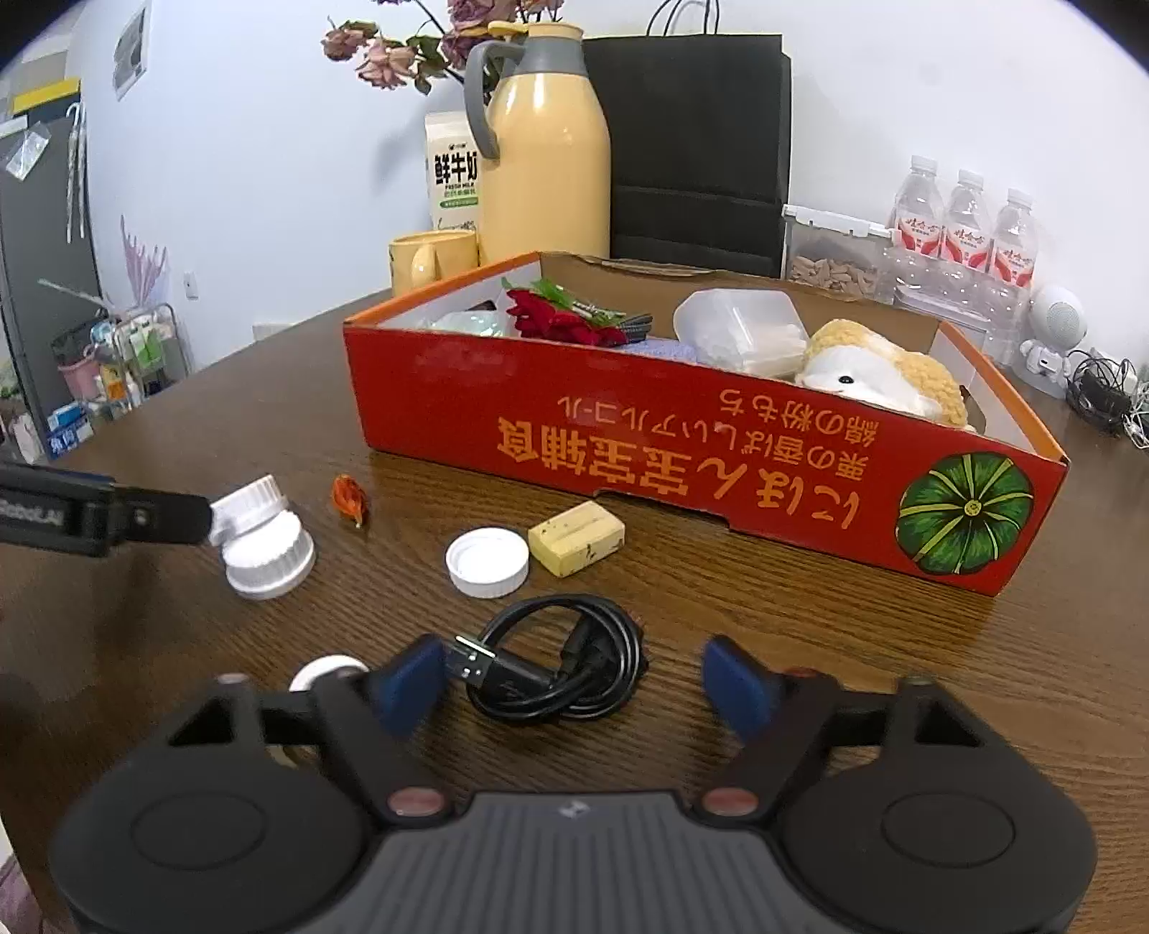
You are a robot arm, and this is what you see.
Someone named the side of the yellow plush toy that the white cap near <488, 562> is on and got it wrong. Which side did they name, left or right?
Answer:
Right.
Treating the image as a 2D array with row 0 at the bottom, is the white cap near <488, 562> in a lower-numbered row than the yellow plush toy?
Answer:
Yes.
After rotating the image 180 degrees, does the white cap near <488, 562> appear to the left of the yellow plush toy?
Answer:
No.
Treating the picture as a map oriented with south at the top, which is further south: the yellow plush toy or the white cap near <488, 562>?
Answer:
The yellow plush toy.
